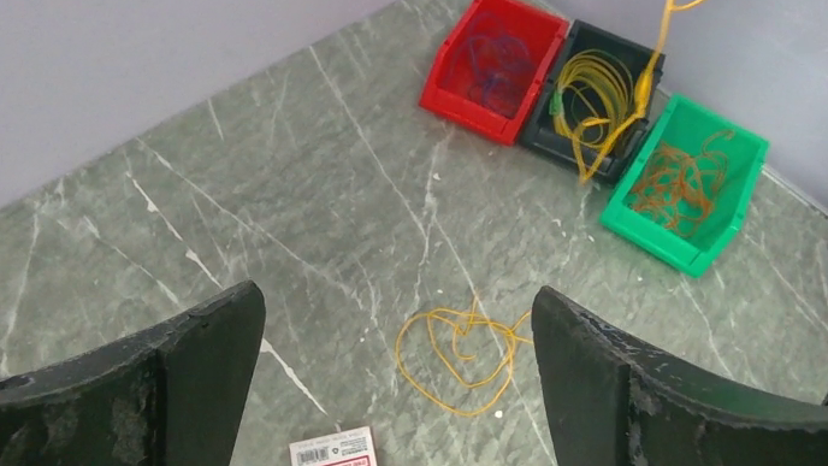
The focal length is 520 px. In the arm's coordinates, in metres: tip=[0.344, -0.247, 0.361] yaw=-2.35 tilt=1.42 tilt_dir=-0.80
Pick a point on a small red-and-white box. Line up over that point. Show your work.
Small red-and-white box: at (335, 458)
Where the gripper would land: (362, 455)
Error right in the image: about -0.023 m
Error up in the image: about -0.003 m
Image right, in the arm's axes = (cos(yaw), sin(yaw)) = (cos(-2.35), sin(-2.35)) = (-0.703, -0.711)
Image up, in the arm's axes = (-sin(yaw), cos(yaw)) = (0.711, -0.703)
Move = error right * image right + error up * image up = -0.023 * (-0.703, -0.711) + (-0.003) * (0.711, -0.703) = (0.014, 0.018) m
Target = tip + move = (0.344, -0.247) + (0.014, 0.018) = (0.358, -0.229) m
Length of the move = sqrt(0.014^2 + 0.018^2) = 0.023 m
Lined up already (within 0.02 m)? 0.023 >= 0.02, so no
